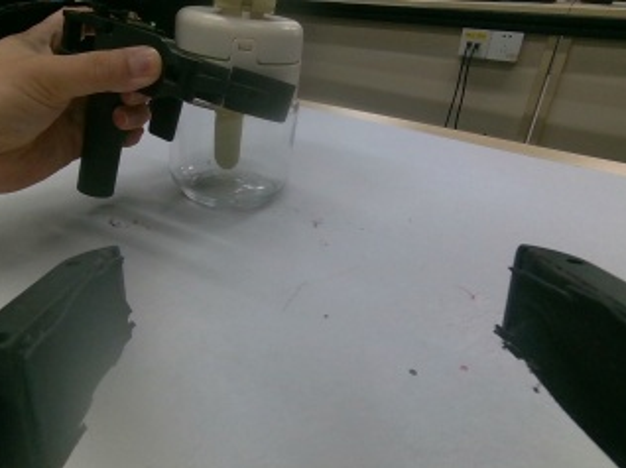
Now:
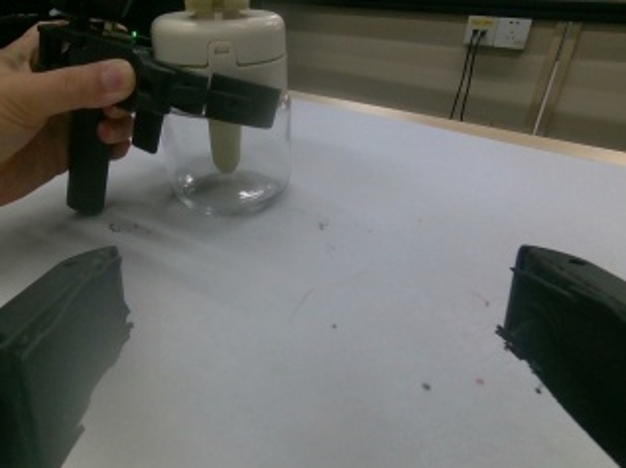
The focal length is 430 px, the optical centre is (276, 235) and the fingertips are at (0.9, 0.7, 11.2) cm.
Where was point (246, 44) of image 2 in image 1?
[268, 45]
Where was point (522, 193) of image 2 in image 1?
[510, 195]
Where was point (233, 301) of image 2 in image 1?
[232, 290]
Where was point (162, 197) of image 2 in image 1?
[167, 193]
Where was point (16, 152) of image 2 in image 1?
[41, 132]
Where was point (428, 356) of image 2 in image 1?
[415, 344]
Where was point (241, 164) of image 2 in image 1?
[240, 162]
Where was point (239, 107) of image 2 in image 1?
[257, 99]
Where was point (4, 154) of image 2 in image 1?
[30, 133]
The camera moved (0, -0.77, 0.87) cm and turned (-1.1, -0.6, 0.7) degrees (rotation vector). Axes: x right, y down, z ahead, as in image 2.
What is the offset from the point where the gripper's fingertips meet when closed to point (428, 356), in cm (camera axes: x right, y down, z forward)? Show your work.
Match in image 1: (415, 344)
Lens distortion: small
With the camera's turn undone = (415, 344) rotated by (1.1, 0.6, -0.7) degrees = (421, 334)
Shift in y = 334 - 356 = -22 px
Pixels from centre = 334 - 235 = 99 px
Depth = (focal length * move down - pixels from centre * move ahead) / shift = (430 * (-0.77) - 99 * 0.87) / (-22) = (-331.1 - 86.13) / (-22) = -417.23 / (-22) = 19.0 cm
Right of the camera = (x - centre x) * depth / focal length = (428 - 276) * 19.0 / 430 = 6.7 cm
Down from the camera = (y - centre y) * depth / focal length = (356 - 235) * 19.0 / 430 = 5.3 cm
From the fingertips = (right, down, depth) - fingertips = (6.7, 5.3, 19.0) - (0.9, 0.7, 11.2) = (5.8, 4.6, 7.8) cm
Between the fingers? no
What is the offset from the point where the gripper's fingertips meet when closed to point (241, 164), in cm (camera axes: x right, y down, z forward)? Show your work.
Match in image 1: (240, 162)
Lens distortion: small
With the camera's turn undone = (240, 162) rotated by (1.1, 0.6, -0.7) degrees = (243, 154)
Shift in y = 154 - 164 = -10 px
Pixels from centre = 154 - 235 = -81 px
Depth = (focal length * move down - pixels from centre * move ahead) / shift = (430 * (-0.77) - (-81) * 0.87) / (-10) = (-331.1 - (-70.47)) / (-10) = -260.63 / (-10) = 26.1 cm
Right of the camera = (x - centre x) * depth / focal length = (241 - 276) * 26.1 / 430 = -2.1 cm
Down from the camera = (y - centre y) * depth / focal length = (164 - 235) * 26.1 / 430 = -4.3 cm
From the fingertips = (right, down, depth) - fingertips = (-2.1, -4.3, 26.1) - (0.9, 0.7, 11.2) = (-3.0, -5.0, 14.9) cm
Between the fingers? no
